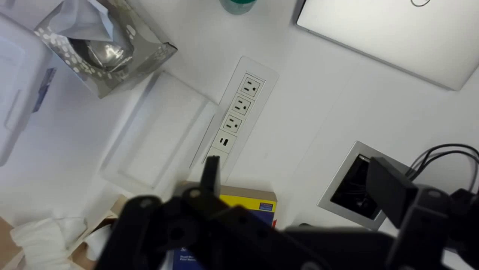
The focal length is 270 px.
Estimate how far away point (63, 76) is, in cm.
47.0
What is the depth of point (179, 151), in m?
0.522
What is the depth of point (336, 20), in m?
0.464
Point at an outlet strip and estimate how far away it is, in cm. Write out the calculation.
Position in the image: (253, 80)
Edges: (214, 116), (249, 134)
Size in pixels = √((249 - 214)² + (134 - 116)²) = 39 px
Actual size ≈ 7.6 cm
Distance = focal length · actual size / size in pixels = 270 · 7.6 / 39 = 52.6 cm
